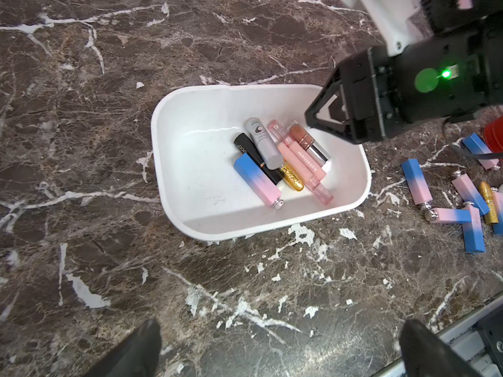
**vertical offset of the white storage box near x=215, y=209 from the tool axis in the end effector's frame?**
0.073 meters down.

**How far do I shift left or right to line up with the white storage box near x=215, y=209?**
0.080 meters to the left.

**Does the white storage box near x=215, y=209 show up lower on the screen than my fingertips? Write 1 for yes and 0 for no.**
0.

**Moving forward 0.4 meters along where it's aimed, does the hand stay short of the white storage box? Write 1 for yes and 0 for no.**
0

